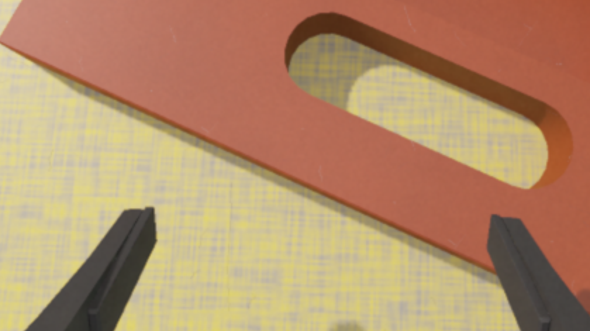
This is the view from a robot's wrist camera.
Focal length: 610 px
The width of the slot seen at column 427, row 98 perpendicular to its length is 2.3 cm.
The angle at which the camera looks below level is 83°.
